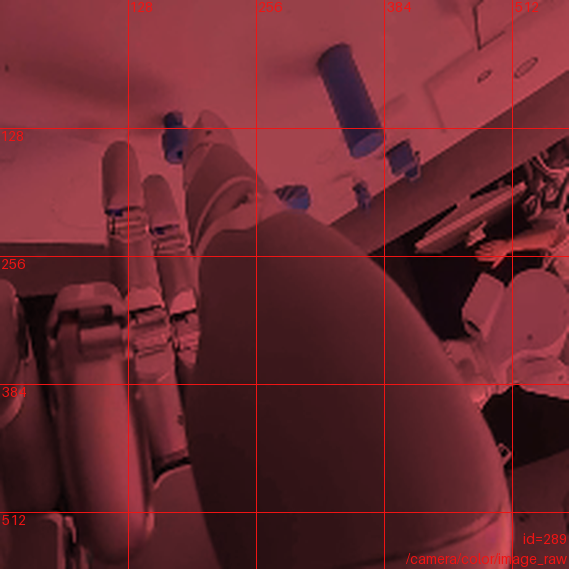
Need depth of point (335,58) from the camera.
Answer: 133 mm
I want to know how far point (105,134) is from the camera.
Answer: 126 mm
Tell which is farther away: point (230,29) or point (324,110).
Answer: point (324,110)
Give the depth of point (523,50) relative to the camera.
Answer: 202 mm
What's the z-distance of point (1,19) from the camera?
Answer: 63 mm
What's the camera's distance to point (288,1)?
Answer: 104 mm
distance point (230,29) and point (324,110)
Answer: 92 mm
